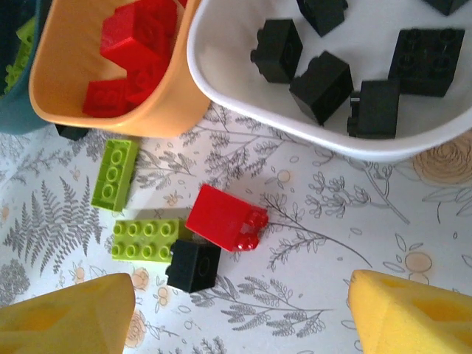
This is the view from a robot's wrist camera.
(1) Which side of centre would the narrow lime brick at (x=113, y=181) appear on in a copy of this photo wrongly mirrored left-to-right twice, right or left?
Solution: left
(2) If the gripper must move toward the narrow lime brick at (x=113, y=181), should it shift left or right in the camera image?
Solution: left
